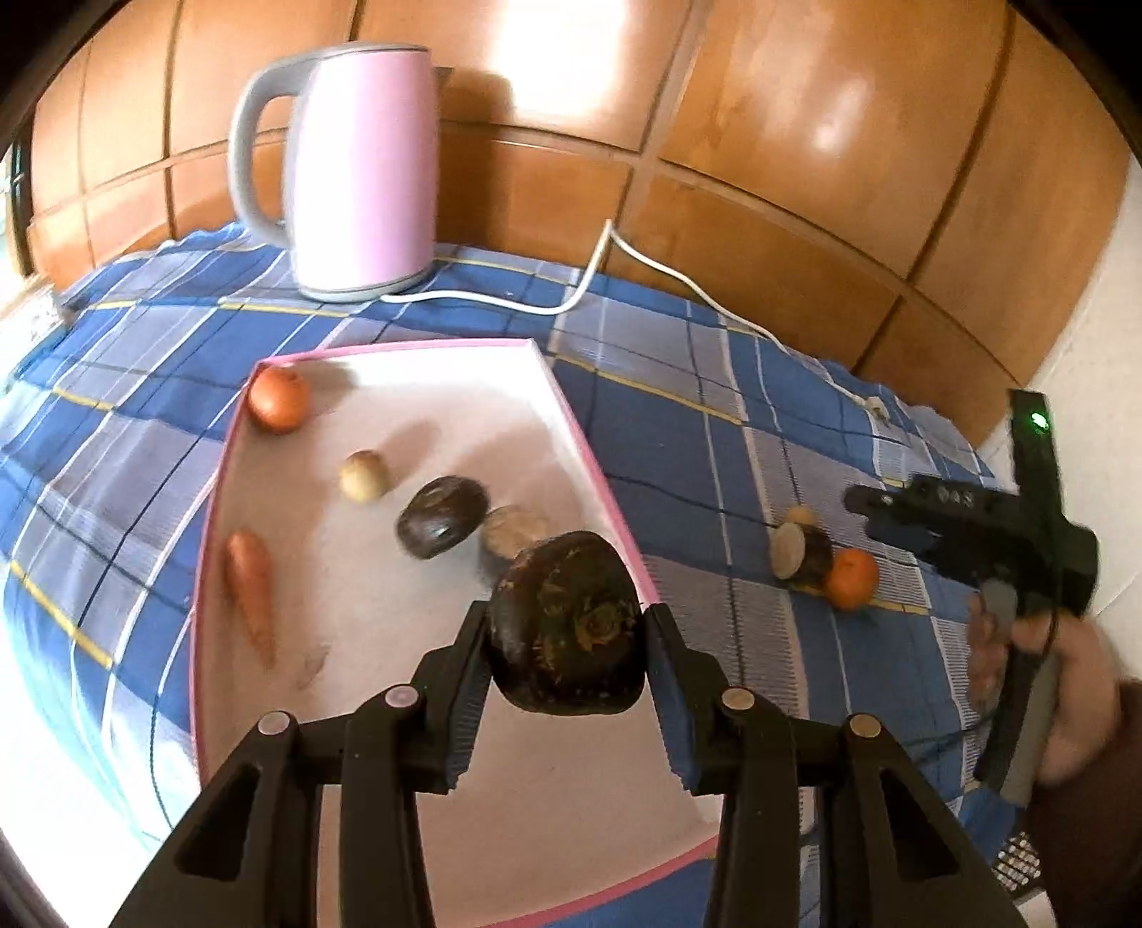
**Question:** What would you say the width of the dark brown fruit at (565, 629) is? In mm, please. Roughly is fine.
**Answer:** 38

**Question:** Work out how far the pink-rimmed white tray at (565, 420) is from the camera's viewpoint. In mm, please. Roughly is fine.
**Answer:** 244

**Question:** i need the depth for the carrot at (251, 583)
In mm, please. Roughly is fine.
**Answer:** 151

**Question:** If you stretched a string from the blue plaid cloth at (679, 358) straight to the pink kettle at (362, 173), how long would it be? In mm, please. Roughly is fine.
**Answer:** 334

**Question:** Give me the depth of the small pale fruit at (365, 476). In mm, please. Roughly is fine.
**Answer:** 197

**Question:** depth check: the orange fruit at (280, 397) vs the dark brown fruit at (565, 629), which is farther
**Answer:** orange fruit

